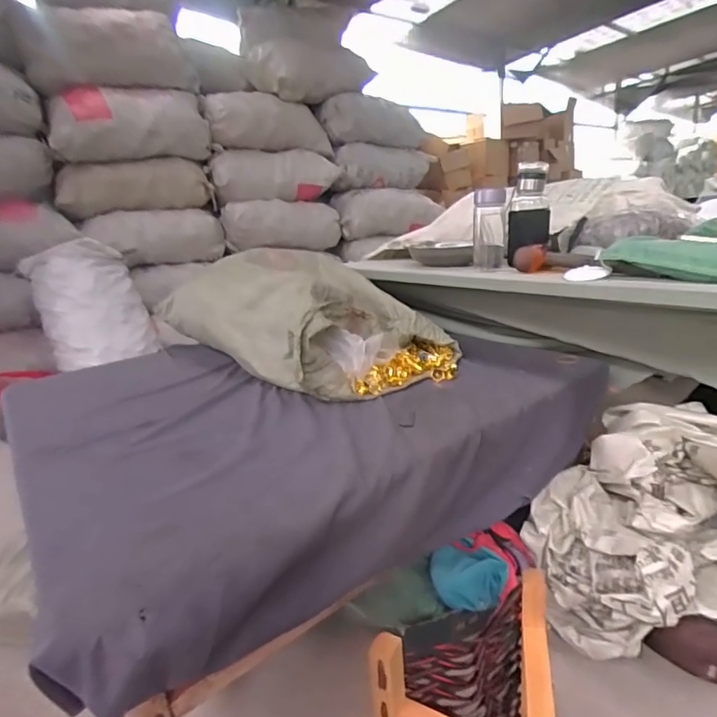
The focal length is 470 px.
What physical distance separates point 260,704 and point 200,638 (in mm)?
522

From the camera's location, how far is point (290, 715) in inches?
32.09

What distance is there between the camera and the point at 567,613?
922 millimetres

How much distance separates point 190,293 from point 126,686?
0.888 metres

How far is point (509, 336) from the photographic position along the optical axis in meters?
1.144

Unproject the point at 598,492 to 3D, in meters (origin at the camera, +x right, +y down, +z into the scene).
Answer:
(0.457, 0.255, 0.904)

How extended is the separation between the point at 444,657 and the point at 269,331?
681mm

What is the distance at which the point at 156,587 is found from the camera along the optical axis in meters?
0.458

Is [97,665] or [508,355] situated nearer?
[97,665]

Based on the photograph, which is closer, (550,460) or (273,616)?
(273,616)

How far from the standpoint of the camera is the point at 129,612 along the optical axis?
1.428 feet

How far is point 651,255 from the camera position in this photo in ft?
2.552

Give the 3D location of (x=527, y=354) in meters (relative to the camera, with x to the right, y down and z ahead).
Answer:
(0.372, -0.010, 1.041)

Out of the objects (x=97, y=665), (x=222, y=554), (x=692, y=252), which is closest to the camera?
(x=97, y=665)

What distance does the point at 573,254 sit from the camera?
0.976 metres

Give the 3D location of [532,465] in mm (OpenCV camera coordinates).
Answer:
(303, 187, 824)

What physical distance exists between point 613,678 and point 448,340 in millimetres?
676

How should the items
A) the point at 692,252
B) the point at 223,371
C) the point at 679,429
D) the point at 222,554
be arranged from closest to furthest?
the point at 222,554
the point at 692,252
the point at 679,429
the point at 223,371

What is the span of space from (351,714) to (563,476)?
0.569 m

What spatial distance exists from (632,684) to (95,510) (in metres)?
0.900

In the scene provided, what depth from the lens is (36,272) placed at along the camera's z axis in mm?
2261

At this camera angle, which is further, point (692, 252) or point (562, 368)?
point (562, 368)

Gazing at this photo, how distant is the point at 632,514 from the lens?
0.846 meters
